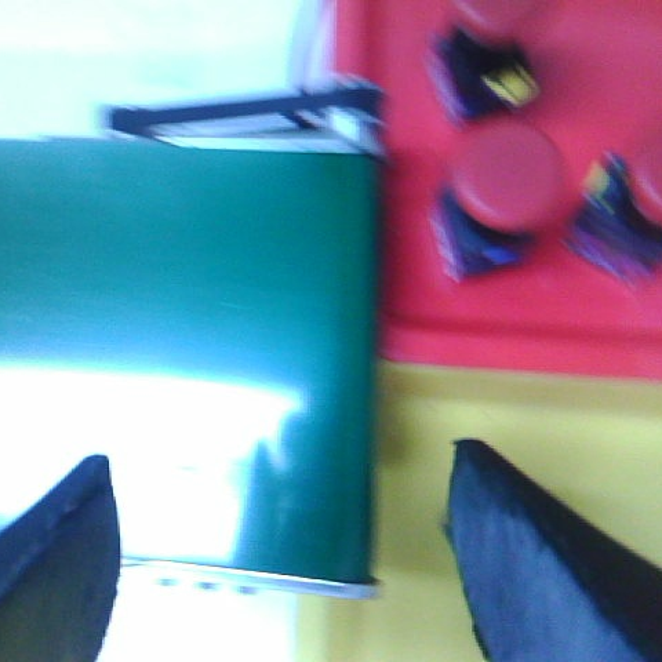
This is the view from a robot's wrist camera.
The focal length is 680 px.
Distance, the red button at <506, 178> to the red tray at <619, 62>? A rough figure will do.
5 inches
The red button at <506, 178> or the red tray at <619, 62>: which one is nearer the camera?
the red button
